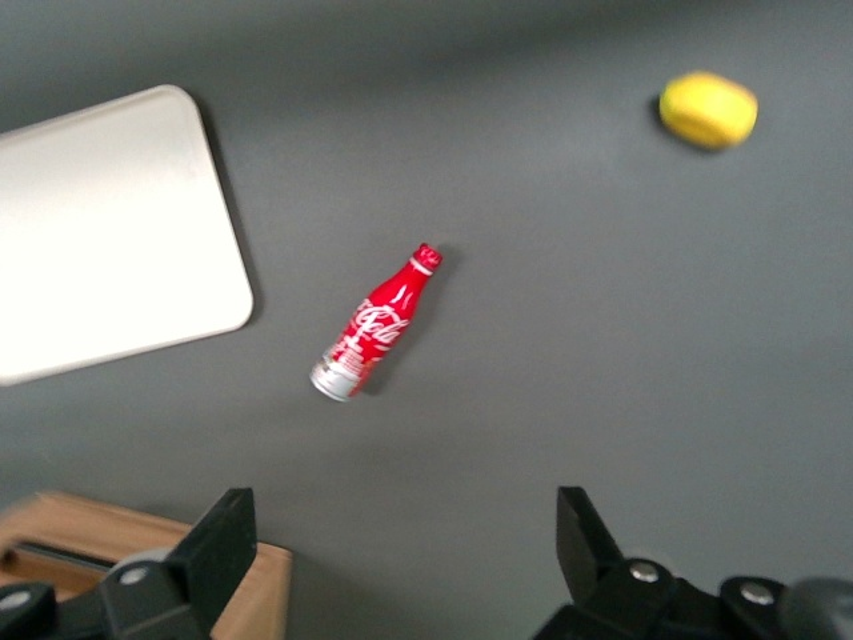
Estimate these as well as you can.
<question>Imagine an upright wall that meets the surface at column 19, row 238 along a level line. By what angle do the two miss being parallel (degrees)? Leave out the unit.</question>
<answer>90</answer>
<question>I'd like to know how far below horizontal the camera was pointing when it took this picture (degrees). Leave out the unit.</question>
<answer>77</answer>
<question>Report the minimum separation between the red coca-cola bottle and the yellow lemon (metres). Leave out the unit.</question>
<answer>0.244</answer>
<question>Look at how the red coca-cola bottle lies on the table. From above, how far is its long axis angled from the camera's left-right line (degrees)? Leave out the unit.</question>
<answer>53</answer>
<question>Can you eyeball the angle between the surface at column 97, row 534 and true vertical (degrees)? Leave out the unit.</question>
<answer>2</answer>
